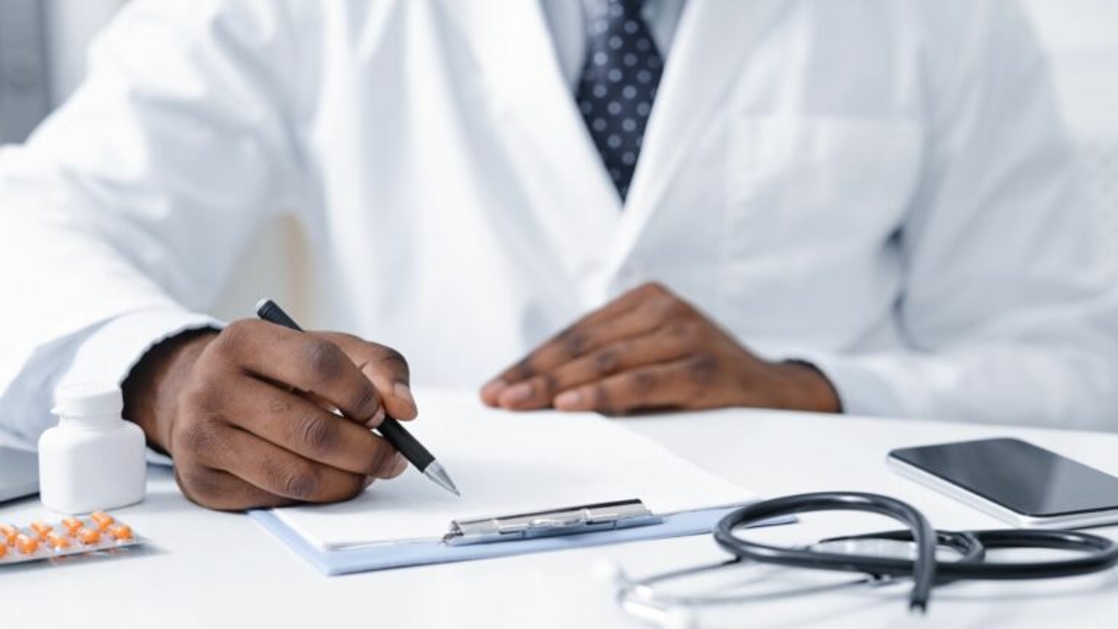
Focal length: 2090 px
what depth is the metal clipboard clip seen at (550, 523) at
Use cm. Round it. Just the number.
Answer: 93
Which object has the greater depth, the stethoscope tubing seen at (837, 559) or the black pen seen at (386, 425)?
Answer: black pen
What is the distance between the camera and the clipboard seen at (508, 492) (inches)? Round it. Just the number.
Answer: 39
